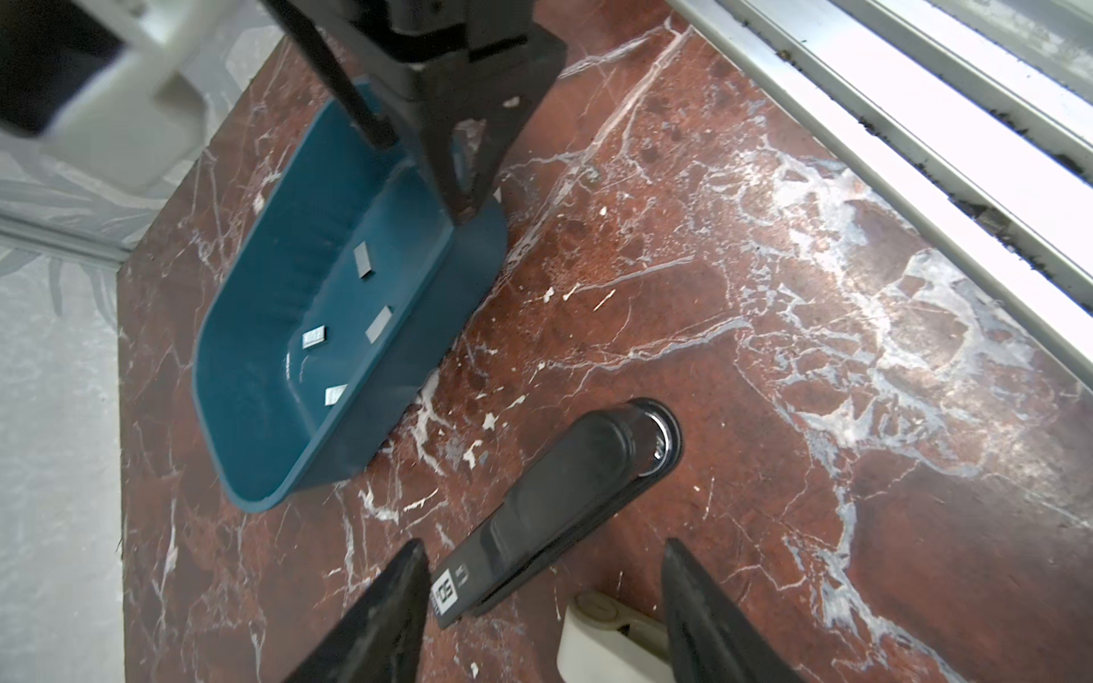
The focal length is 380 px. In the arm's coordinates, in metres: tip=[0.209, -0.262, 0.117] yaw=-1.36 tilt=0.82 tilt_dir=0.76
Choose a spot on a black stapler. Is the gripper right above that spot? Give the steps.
Black stapler: pixel (568, 473)
Spot straight below the gripper: (651, 493)
Gap right in the image ≈ -0.015 m
Gap up in the image ≈ 0.015 m
Image right, in the arm's axes = (cos(yaw), sin(yaw)) = (cos(-1.36), sin(-1.36)) = (0.209, -0.978)
Image up, in the arm's axes = (-sin(yaw), cos(yaw)) = (0.978, 0.209)
Move = gap right · image right + gap up · image up = -0.015 · (0.209, -0.978) + 0.015 · (0.978, 0.209) = (0.012, 0.018) m
Target = tip + move = (0.209, -0.262) + (0.012, 0.018) = (0.221, -0.244) m
Length of the move = √(0.012² + 0.018²) = 0.022 m
Lined up (within 0.02 m)? 0.022 ≥ 0.02, so no
